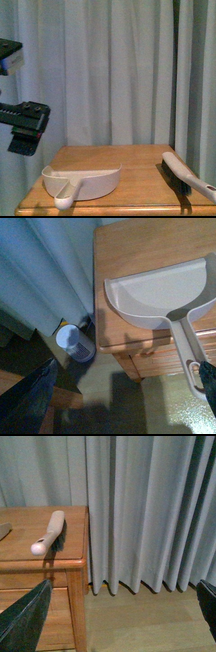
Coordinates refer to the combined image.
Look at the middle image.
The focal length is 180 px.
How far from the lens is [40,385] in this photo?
8.2cm

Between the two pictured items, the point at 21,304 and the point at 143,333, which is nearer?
the point at 143,333

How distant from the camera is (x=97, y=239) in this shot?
0.528m

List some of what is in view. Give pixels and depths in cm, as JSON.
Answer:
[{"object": "small white canister", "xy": [73, 342], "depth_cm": 75.8}]

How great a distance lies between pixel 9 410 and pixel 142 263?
0.425 meters

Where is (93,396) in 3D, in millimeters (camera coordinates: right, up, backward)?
(-65, -314, -802)

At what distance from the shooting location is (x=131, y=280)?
1.353ft

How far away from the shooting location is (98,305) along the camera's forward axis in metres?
0.403

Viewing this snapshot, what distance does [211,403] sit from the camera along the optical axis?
0.292 feet

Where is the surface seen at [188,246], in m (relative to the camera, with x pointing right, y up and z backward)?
(0.190, 0.189, -0.419)

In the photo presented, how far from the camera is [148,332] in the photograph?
344 mm

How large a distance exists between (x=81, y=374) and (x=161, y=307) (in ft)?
2.050

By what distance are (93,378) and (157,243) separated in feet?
2.072

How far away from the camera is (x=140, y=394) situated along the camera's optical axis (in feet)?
2.451

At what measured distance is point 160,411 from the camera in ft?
2.282

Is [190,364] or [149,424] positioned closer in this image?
[190,364]

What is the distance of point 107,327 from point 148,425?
20.40 inches

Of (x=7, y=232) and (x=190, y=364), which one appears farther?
(x=7, y=232)
